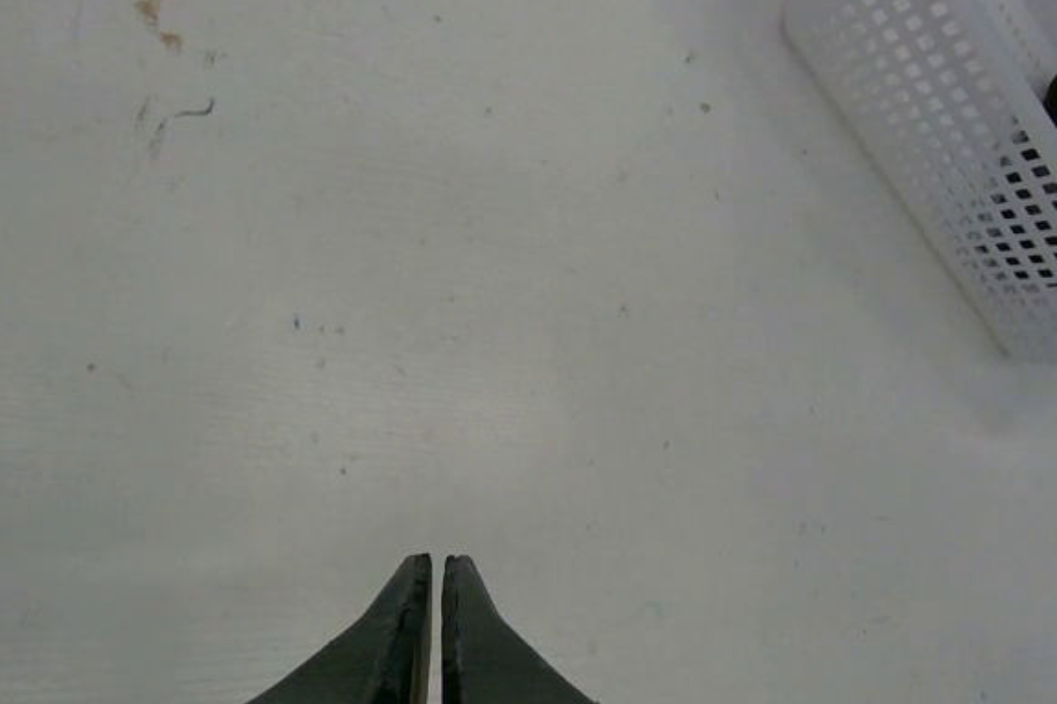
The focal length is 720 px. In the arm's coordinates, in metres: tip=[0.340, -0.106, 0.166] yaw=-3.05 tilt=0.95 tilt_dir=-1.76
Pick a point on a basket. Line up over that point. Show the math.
Basket: at (936, 79)
Spot straight below the gripper: (320, 523)
Offset right in the picture ≈ 0.284 m
Offset up in the picture ≈ 0.214 m
Picture right, in the arm's axes = (cos(yaw), sin(yaw)) = (cos(-3.05), sin(-3.05)) = (-0.996, -0.091)
Picture up, in the arm's axes = (-sin(yaw), cos(yaw)) = (0.091, -0.996)
Move = offset right × picture right + offset up × picture up = 0.284 × (-0.996, -0.091) + 0.214 × (0.091, -0.996) = (-0.263, -0.239) m
Target = tip + move = (0.340, -0.106) + (-0.263, -0.239) = (0.077, -0.345) m
Distance to move = √((-0.263)² + (-0.239)²) = 0.355 m
Lined up before moving (within 0.02 m)? 0.355 ≥ 0.02, so no
